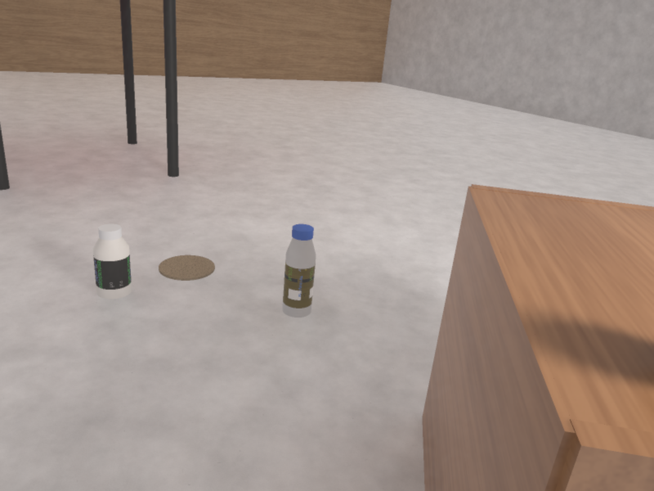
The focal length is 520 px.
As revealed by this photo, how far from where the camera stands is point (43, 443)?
499mm

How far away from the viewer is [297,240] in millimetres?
719

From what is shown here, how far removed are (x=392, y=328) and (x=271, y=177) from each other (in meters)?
0.772

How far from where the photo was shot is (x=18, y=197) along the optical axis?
3.627ft

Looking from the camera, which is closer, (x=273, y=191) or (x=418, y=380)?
(x=418, y=380)

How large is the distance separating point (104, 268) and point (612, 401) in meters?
0.683

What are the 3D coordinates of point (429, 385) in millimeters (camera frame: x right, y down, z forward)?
(109, 148, 557)

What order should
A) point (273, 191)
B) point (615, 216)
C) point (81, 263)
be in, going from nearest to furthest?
point (615, 216) → point (81, 263) → point (273, 191)

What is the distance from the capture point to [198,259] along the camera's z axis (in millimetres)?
897

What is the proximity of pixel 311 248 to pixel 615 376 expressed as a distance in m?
0.531

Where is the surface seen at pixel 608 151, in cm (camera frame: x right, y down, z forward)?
(122.5, -40.7, 228.2)

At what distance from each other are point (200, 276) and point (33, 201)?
499 millimetres

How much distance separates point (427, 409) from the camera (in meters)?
0.549

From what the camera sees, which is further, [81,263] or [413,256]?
[413,256]

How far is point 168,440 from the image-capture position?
51.7 cm

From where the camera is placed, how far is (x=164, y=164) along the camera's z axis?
1.452 meters

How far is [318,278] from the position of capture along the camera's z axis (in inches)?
34.58

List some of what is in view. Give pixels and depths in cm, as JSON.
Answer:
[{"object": "bottle", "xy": [299, 272], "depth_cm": 72.8}, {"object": "coaster", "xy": [186, 268], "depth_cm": 86.2}]
